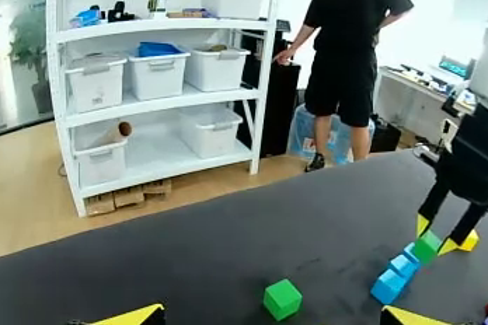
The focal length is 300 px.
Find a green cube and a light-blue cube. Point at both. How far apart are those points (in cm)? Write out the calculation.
Green cube: at (281, 297), depth ≈ 30.4 cm
Light-blue cube: at (390, 283), depth ≈ 33.5 cm
Difference in the image plane ≈ 13.7 cm
Depth difference = 33.5 − 30.4 = 3.1 cm
Distance = √(difference in the image plane² + depth difference²) = √(13.7² + 3.1²) = 14.0 cm
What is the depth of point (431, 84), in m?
2.17
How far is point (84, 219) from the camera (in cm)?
134.3
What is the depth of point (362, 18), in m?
1.24
